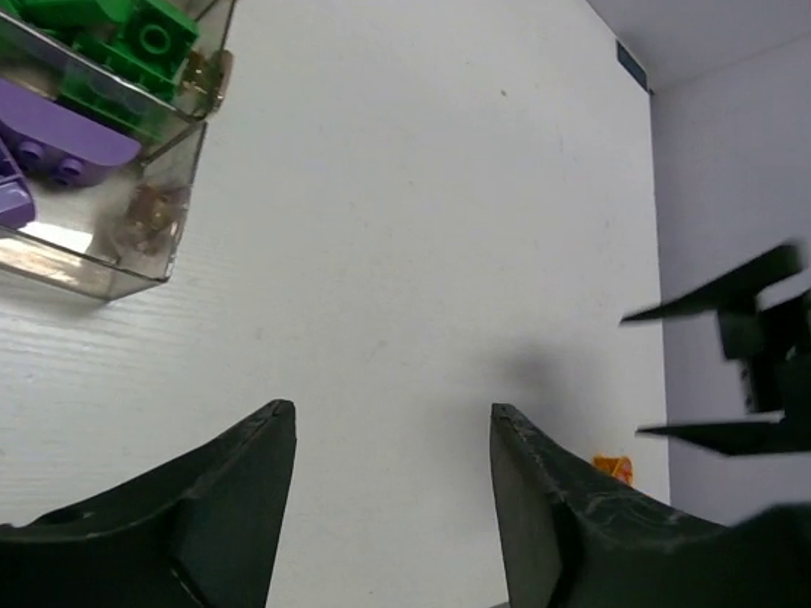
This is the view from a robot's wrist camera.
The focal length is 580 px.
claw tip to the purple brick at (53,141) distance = 20.5 cm
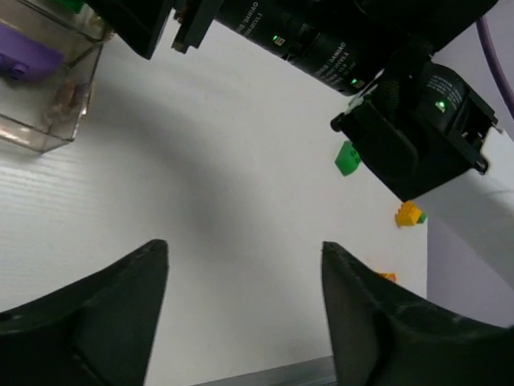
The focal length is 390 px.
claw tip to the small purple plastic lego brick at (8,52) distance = 24.1 cm
